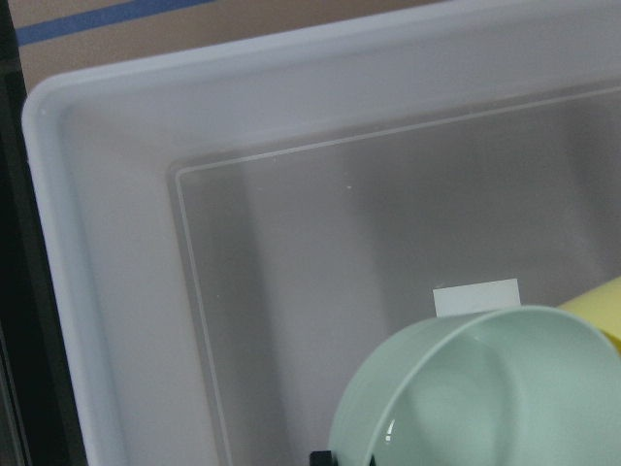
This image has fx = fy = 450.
Out of the spot at pixel 80,250 and the spot at pixel 272,18, which is closer in?
spot at pixel 80,250

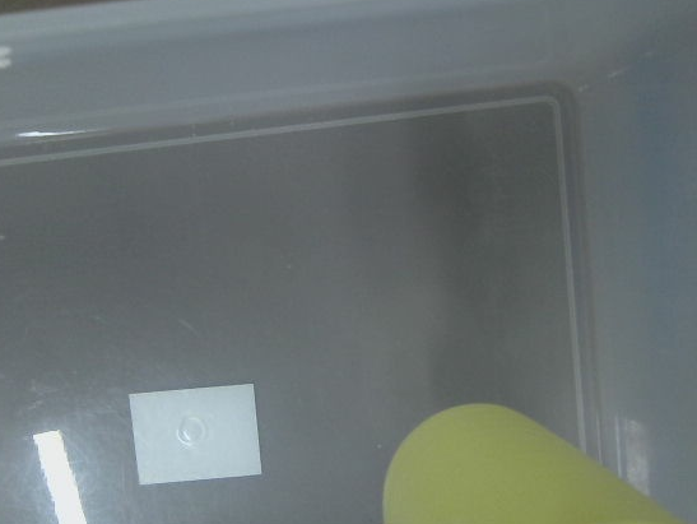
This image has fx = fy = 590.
Out of the spot at pixel 264,43 and the spot at pixel 368,110, which is closer in?
spot at pixel 264,43

